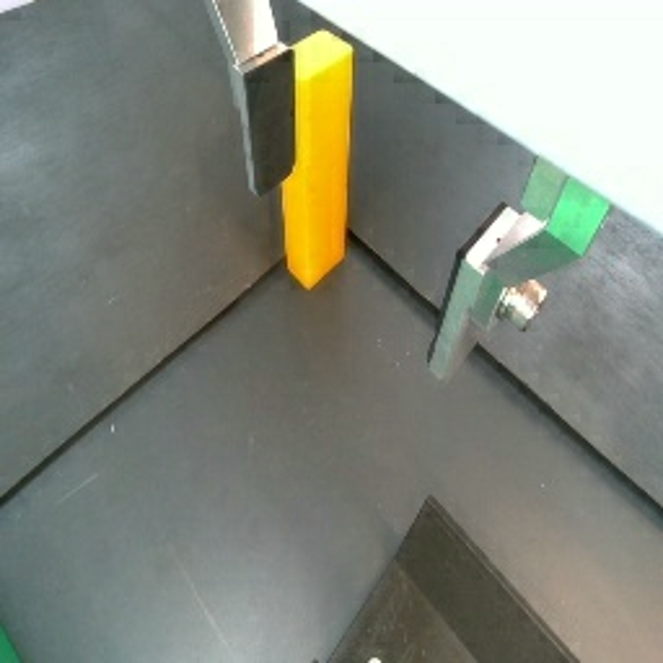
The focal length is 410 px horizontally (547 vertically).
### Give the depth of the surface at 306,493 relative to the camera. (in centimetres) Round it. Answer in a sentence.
The estimated depth of the surface at 306,493 from the camera is 29cm.

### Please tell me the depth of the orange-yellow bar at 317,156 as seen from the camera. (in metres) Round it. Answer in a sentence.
The camera is separated from the orange-yellow bar at 317,156 by 0.30m.

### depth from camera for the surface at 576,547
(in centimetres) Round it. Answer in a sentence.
The surface at 576,547 appears at a camera distance of 27cm.

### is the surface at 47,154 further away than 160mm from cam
yep

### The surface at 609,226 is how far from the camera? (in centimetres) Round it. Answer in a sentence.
In this image, the depth of the surface at 609,226 is roughly 29cm.

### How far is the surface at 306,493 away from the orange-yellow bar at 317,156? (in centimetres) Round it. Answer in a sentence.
Between the surface at 306,493 and the orange-yellow bar at 317,156, the distance is 19cm.

